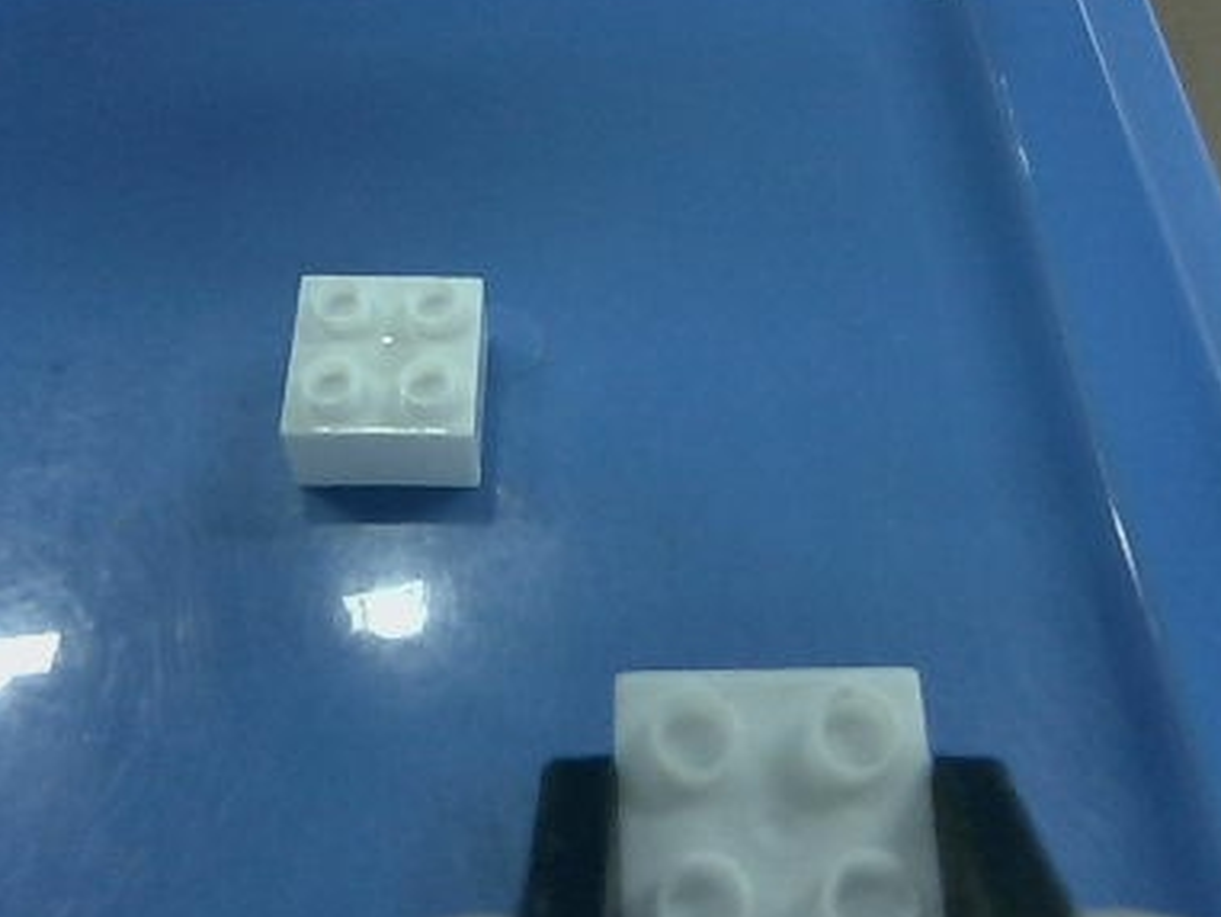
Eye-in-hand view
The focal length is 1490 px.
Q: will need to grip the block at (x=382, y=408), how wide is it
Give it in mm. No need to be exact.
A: 31
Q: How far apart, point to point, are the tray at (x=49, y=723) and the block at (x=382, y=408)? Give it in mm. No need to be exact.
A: 69
